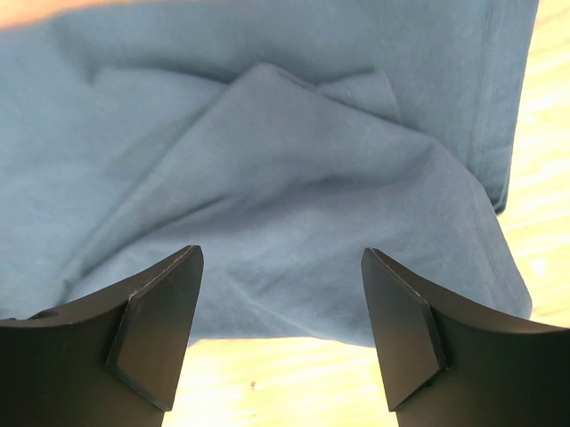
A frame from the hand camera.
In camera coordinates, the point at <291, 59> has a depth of 20.3 cm.
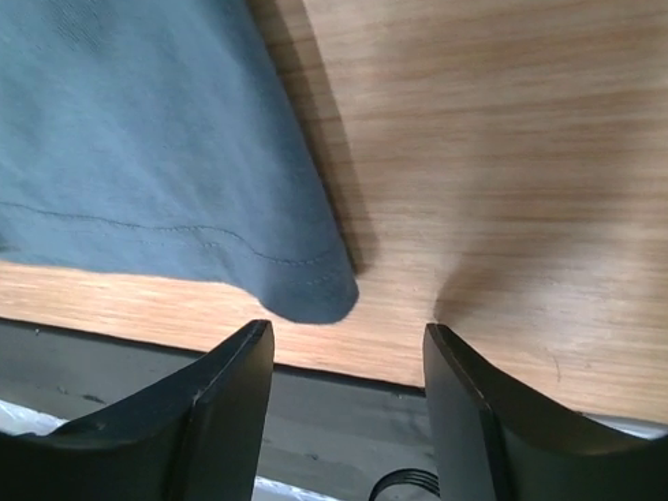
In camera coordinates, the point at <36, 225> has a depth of 18.3 cm.
